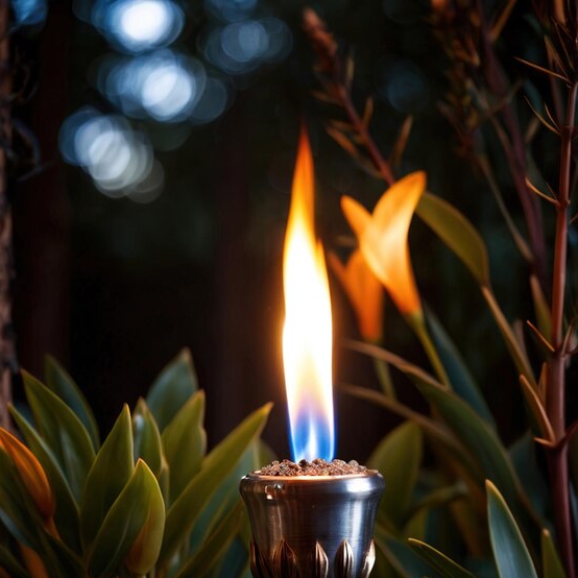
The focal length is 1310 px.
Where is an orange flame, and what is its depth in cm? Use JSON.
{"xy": [307, 321], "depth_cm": 96.5}
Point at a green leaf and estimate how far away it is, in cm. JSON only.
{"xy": [515, 573], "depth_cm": 100.7}
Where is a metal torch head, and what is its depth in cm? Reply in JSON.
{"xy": [313, 553], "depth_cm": 83.3}
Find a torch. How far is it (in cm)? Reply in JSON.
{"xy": [311, 485], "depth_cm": 82.7}
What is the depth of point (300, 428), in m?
0.93
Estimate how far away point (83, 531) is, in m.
1.03
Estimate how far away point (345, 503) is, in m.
0.83
